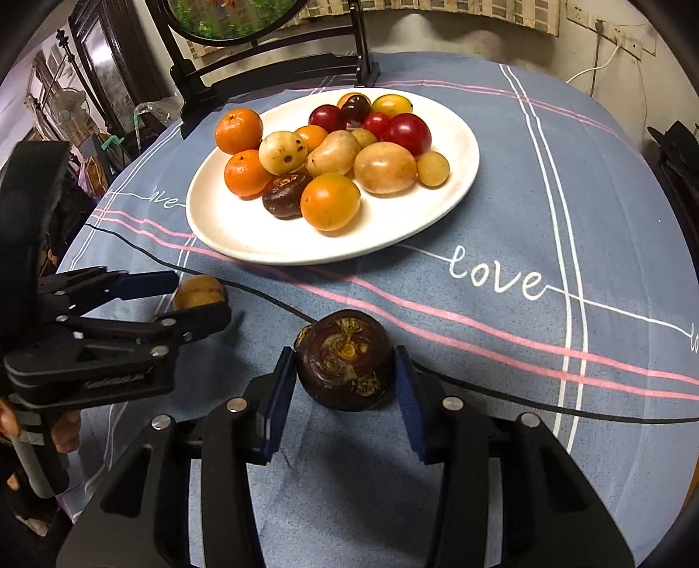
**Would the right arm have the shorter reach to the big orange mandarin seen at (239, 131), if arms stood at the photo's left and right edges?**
no

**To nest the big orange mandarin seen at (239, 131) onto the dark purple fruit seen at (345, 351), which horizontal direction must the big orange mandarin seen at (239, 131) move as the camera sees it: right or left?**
right

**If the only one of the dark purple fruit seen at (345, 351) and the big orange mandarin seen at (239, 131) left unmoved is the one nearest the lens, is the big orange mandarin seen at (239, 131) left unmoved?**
no

